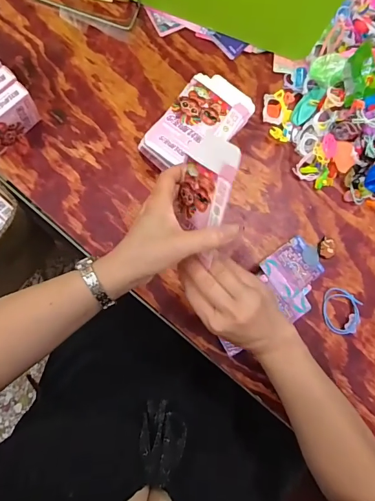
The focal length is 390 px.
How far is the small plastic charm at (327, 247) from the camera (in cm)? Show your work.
Edge pixels: (326, 236), (326, 259)
Real size ≈ 3.2 cm
Size in the image = 259 - 236 = 23 px
Depth = focal length × real size / size in the image = 390 × 3.2 / 23 = 54.3 cm
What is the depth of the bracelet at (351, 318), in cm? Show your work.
Edge pixels: (341, 288), (341, 335)
Real size ≈ 6.5 cm
Size in the image = 335 - 288 = 47 px
Depth = focal length × real size / size in the image = 390 × 6.5 / 47 = 53.9 cm
